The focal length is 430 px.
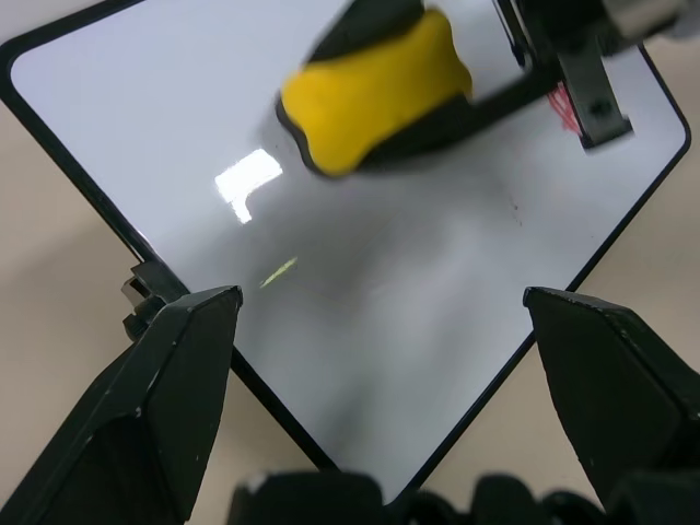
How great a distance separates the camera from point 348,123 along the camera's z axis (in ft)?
0.471

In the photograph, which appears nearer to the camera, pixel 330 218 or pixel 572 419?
pixel 572 419

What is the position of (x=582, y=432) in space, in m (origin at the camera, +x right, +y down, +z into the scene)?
(0.043, 0.031, 0.079)

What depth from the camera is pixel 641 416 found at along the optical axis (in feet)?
0.213

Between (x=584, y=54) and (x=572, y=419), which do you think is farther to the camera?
(x=584, y=54)

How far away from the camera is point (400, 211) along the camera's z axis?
0.165 m

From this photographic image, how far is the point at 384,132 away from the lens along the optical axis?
0.480ft

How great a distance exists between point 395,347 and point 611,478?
0.302ft

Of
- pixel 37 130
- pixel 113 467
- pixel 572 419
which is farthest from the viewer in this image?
pixel 37 130

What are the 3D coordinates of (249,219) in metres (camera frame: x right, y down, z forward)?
(-0.033, -0.015, 0.144)

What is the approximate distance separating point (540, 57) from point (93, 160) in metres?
0.143

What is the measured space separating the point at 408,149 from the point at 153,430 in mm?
118

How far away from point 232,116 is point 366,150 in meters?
0.049

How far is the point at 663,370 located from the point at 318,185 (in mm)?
117

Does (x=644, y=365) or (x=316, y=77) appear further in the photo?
(x=316, y=77)

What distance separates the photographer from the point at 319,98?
0.464 feet

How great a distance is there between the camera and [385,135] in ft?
0.481

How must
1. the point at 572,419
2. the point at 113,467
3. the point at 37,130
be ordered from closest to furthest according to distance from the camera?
1. the point at 113,467
2. the point at 572,419
3. the point at 37,130

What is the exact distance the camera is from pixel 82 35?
0.438 feet

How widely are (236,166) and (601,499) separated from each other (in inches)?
5.18

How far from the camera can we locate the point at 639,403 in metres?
0.065

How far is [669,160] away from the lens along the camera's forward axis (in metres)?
0.242

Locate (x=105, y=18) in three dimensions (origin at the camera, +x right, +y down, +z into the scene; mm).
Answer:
(-79, -79, 137)
